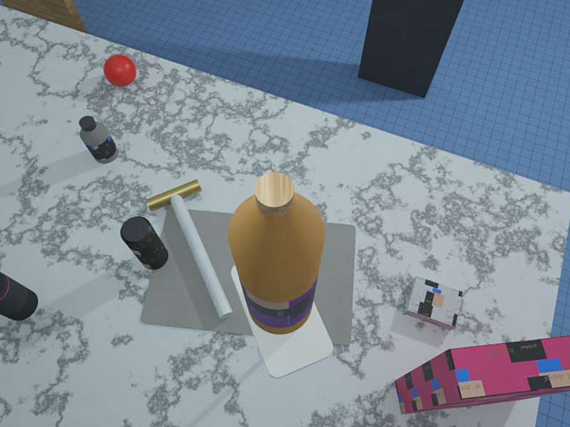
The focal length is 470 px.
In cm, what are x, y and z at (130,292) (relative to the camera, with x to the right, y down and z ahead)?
(-29.1, 15.0, 88.1)

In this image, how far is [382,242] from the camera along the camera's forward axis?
924 mm

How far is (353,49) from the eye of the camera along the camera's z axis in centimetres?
219.4

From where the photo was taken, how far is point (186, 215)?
922mm

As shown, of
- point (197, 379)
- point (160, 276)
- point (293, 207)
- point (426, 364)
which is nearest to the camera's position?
point (293, 207)

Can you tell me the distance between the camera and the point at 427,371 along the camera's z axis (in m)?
0.62

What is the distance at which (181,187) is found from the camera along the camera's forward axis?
947 millimetres

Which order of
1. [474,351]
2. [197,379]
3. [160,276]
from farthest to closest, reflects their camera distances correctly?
[160,276]
[197,379]
[474,351]

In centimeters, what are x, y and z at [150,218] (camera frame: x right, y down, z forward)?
(-27.4, 1.0, 95.0)

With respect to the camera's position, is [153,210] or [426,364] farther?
[153,210]

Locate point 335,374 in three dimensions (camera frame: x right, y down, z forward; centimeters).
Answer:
(8.7, 28.1, 81.5)

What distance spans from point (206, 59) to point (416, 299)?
169.6 cm

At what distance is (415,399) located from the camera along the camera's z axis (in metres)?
0.69

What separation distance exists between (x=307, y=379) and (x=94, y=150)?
0.62 m

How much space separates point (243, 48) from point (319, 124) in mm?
1312

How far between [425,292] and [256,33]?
1.76 metres

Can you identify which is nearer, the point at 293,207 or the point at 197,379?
the point at 293,207

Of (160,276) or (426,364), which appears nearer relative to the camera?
(426,364)

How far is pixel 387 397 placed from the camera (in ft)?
2.62

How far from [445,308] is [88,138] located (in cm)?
75.9

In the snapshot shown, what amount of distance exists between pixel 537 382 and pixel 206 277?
0.55 metres

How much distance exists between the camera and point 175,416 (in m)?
0.79

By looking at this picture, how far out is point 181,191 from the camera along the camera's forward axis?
3.100 ft
